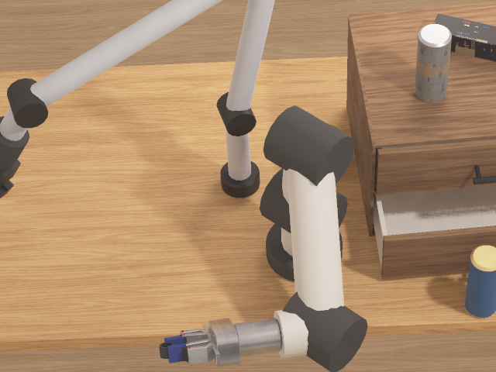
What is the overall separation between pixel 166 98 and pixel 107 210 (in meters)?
0.286

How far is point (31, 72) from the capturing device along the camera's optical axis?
298.8 cm

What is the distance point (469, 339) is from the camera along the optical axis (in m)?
3.691

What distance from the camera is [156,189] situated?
9.141 feet

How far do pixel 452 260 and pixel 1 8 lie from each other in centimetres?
224.5

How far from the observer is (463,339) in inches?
145.36

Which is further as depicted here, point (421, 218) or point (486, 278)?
point (421, 218)

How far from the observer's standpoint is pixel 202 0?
239.3 cm

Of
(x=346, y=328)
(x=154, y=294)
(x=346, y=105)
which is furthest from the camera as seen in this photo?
(x=346, y=105)

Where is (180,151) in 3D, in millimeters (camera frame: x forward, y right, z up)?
(2843, -121, 62)

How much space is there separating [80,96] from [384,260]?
27.80 inches

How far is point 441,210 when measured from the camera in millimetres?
2721

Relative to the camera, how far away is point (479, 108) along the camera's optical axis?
2.569 metres

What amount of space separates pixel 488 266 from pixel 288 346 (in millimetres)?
341

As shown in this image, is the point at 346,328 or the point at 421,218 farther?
the point at 421,218

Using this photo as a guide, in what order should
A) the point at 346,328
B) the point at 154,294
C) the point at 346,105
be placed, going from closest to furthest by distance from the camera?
the point at 346,328
the point at 154,294
the point at 346,105

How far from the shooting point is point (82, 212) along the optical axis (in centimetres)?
275.7

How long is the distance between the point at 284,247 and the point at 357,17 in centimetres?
42.4

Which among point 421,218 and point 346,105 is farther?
point 346,105

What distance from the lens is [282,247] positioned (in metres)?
2.647

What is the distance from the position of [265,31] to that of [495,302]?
57.9cm

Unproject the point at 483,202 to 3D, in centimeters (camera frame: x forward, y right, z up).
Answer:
(272.9, 40.9, -2.9)

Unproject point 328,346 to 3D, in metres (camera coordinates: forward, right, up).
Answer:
(2.430, 0.125, -0.248)
